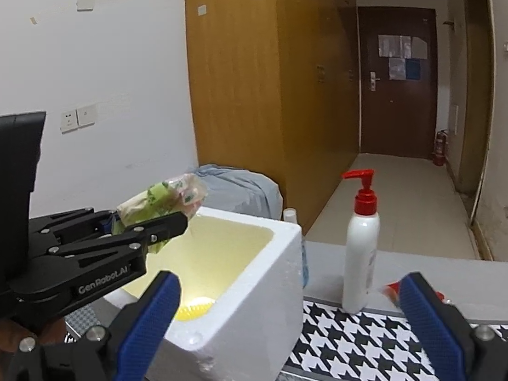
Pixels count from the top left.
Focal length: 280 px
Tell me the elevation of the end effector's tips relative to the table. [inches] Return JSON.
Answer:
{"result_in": 8.6}
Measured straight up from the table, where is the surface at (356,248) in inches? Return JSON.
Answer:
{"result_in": 4.4}
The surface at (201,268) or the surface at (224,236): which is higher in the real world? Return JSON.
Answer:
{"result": "surface at (224,236)"}
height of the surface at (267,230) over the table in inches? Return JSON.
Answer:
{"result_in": 6.2}
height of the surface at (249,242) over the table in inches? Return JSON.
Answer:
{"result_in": 5.4}
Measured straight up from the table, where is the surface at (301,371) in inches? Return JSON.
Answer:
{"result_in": 0.0}
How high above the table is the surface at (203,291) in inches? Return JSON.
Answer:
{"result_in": 1.4}
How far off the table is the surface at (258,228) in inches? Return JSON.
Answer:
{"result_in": 6.2}
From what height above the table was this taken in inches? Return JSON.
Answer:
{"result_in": 12.0}
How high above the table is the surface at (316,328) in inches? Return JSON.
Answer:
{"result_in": 0.0}
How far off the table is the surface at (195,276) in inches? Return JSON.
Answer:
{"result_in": 2.4}
